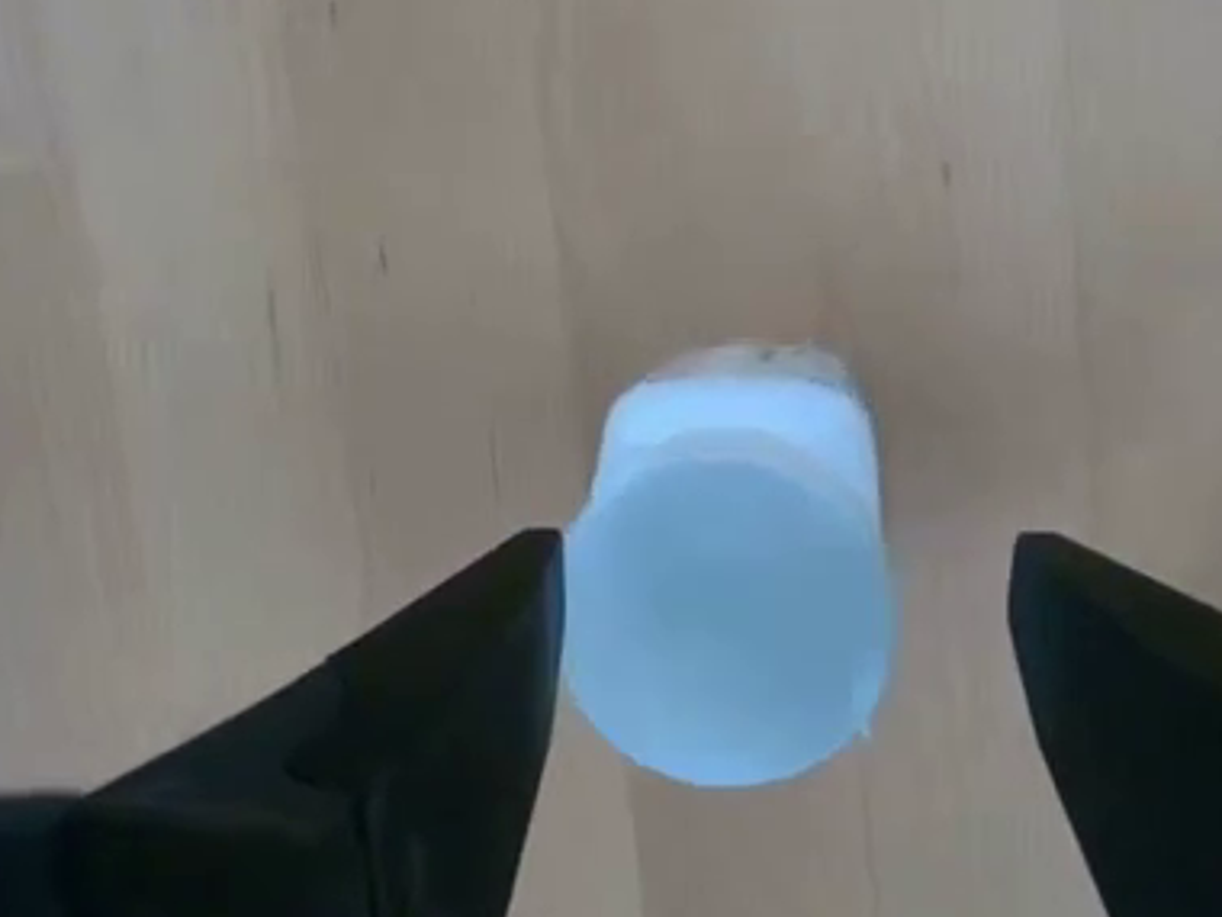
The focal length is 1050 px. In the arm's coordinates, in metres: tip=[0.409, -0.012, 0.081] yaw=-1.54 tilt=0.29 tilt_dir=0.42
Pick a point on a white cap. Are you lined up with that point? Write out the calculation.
White cap: at (731, 590)
Going straight down, the gripper lands at: (794, 564)
Offset right in the picture ≈ -0.007 m
Offset up in the picture ≈ -0.004 m
Picture right, in the arm's axes = (cos(yaw), sin(yaw)) = (cos(-1.54), sin(-1.54)) = (0.031, -1.000)
Picture up, in the arm's axes = (-sin(yaw), cos(yaw)) = (1.000, 0.031)
Move = offset right * picture right + offset up * picture up = -0.007 * (0.031, -1.000) + (-0.004) * (1.000, 0.031) = (-0.004, 0.007) m
New position = tip + move = (0.409, -0.012) + (-0.004, 0.007) = (0.405, -0.005) m
Distance to move = sqrt((-0.004)^2 + 0.007^2) = 0.008 m
Lined up (within 0.02 m)? 0.008 < 0.02, so yes
